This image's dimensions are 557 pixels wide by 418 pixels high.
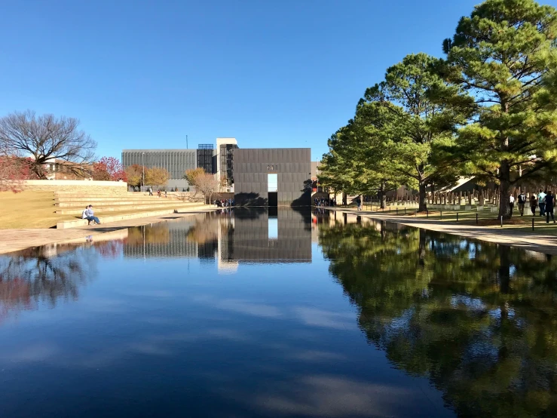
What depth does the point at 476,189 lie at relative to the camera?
179 feet

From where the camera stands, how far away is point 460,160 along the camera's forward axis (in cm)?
2422

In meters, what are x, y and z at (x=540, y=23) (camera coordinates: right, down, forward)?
(16.27, -11.51, 24.06)

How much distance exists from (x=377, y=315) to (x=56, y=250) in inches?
535

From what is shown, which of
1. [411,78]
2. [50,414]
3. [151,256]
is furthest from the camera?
[411,78]

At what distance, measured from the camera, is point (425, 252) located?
1391cm

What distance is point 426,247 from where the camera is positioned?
15062 millimetres

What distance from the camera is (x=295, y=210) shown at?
70000mm

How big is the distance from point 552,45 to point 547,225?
11.2 metres

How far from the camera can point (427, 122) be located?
27.2 metres

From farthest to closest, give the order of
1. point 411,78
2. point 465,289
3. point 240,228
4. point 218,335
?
point 411,78 → point 240,228 → point 465,289 → point 218,335

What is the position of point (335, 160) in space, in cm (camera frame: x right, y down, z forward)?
(982, -833, 6631)

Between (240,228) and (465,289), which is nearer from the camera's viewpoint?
(465,289)

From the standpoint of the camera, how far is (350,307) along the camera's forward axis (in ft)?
23.6

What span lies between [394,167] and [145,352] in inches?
1367

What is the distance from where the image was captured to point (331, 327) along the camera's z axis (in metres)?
6.11

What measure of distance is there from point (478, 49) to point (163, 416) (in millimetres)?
26461

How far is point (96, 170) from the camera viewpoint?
240ft

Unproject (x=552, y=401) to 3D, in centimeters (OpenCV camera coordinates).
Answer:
(267, 188, 377)

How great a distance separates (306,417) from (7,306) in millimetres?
6666

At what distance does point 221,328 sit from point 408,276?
558 cm

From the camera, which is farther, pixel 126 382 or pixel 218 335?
pixel 218 335

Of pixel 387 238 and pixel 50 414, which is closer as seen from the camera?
pixel 50 414
